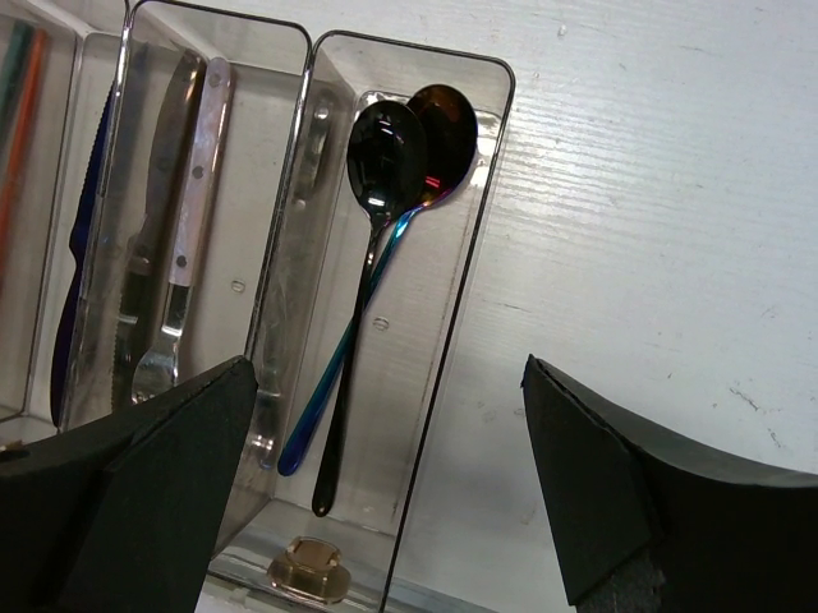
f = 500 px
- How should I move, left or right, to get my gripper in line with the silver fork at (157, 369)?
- Left
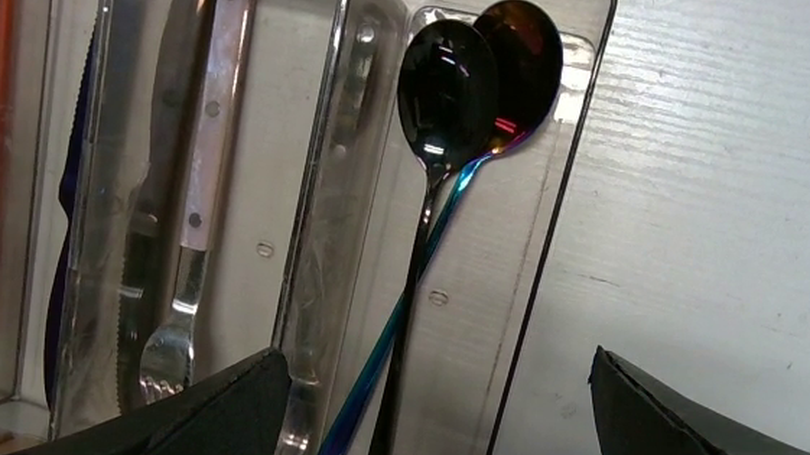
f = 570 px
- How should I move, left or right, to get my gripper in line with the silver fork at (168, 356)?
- Left
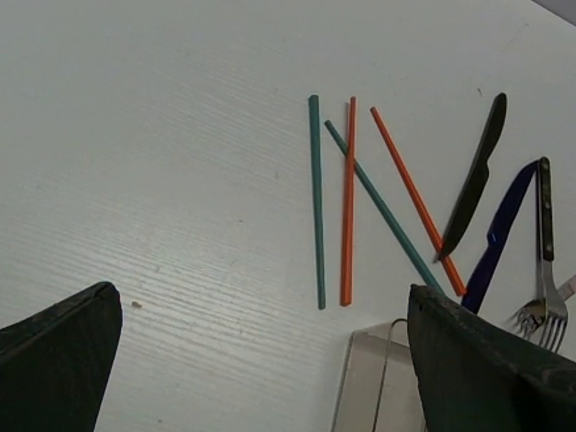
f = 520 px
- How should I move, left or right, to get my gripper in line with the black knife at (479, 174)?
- Right
